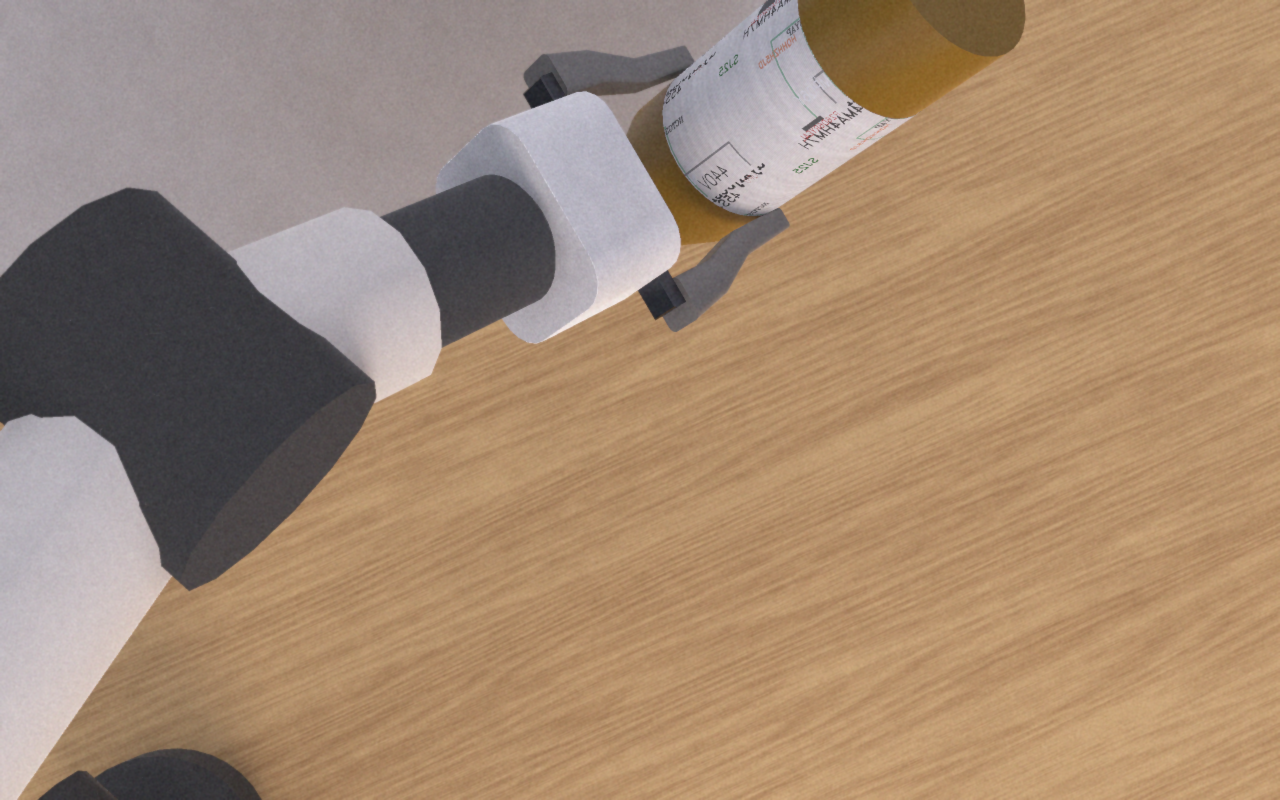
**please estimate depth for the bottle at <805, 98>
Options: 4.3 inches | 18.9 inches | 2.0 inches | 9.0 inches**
18.9 inches

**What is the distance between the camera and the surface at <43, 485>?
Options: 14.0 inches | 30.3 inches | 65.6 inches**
14.0 inches

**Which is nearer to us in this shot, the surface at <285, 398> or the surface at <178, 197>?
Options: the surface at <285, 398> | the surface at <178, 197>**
the surface at <285, 398>

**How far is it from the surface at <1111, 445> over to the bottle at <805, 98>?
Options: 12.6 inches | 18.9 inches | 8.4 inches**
12.6 inches

